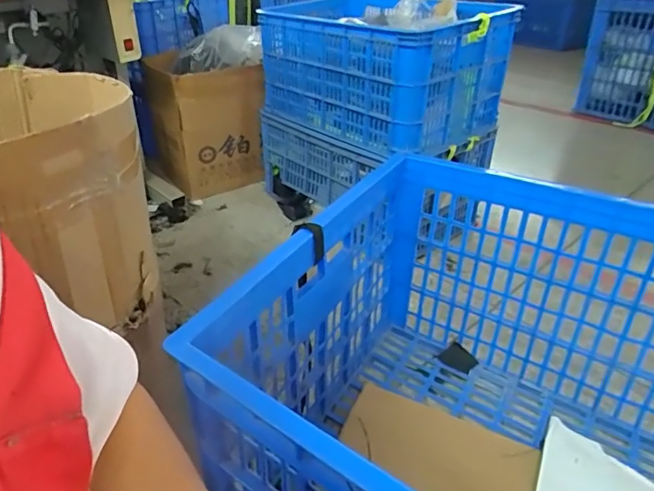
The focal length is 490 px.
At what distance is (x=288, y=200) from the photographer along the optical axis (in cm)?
151.3

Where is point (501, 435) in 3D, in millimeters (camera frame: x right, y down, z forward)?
(289, 321, 942)

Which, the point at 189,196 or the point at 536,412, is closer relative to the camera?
the point at 536,412

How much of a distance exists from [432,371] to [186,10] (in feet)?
4.597

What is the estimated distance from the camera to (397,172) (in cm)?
94.4

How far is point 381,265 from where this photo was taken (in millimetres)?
1005

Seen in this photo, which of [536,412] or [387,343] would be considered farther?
[387,343]

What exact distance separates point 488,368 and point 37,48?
1.470 meters

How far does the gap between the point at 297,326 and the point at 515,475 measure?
43.7 centimetres

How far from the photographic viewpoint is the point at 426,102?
3.678ft

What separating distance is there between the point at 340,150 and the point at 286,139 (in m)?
0.222

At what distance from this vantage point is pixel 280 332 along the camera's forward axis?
726 mm

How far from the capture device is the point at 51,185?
1.468ft

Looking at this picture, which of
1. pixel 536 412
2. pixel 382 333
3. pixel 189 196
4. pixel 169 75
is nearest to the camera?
pixel 536 412

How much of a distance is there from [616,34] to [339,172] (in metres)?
1.425

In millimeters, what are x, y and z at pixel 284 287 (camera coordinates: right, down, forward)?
(-63, 57, 698)

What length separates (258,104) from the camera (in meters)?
1.503

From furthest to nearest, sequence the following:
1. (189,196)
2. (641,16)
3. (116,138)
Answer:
(641,16)
(189,196)
(116,138)

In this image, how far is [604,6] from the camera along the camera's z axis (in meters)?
2.035

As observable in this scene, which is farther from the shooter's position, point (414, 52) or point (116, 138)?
point (414, 52)

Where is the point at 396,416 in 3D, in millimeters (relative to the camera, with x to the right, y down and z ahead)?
(118, 307, 963)

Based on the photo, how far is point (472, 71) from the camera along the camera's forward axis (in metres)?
1.203

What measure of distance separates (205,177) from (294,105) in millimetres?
393
